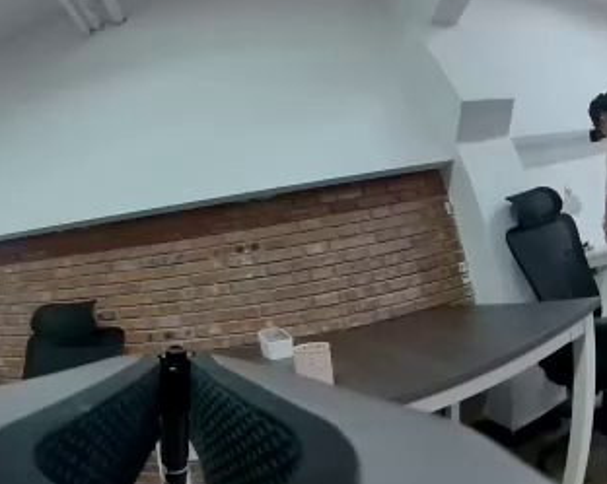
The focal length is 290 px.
**Guess how far the box at (275, 345) is from the lens. Measure in centimetres.**
102.8 cm.

**Find a pen holder and give the pixel.**
(314, 364)

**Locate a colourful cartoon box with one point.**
There isn't a colourful cartoon box in this view.

